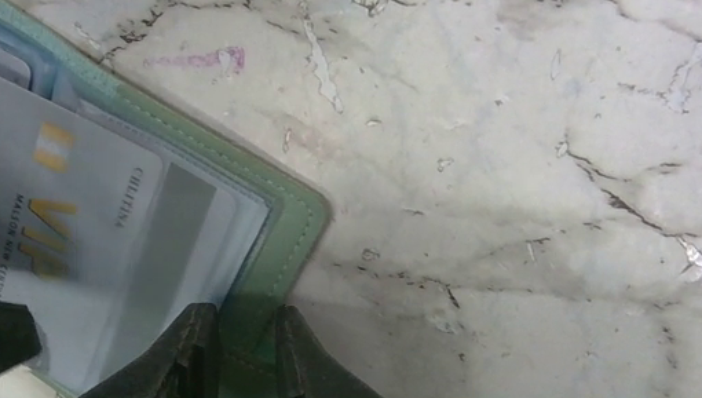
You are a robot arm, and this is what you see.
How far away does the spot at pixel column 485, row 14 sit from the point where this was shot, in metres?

Its depth is about 0.119 metres.

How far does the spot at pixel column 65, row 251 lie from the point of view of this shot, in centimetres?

Roughly 15.4 centimetres from the viewpoint.

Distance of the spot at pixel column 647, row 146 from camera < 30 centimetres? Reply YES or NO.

YES

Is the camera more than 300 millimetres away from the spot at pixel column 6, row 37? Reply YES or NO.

NO

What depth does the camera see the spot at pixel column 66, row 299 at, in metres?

Depth: 0.158 metres.

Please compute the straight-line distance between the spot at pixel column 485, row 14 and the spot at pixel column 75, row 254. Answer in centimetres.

Just about 11.6 centimetres.

